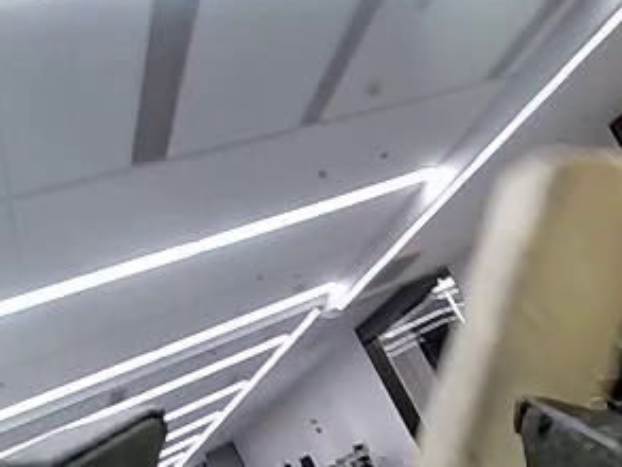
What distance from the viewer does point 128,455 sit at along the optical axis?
8.4 cm

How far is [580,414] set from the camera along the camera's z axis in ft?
0.26

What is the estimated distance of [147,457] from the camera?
91 mm

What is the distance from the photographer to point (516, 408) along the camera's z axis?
0.311 feet
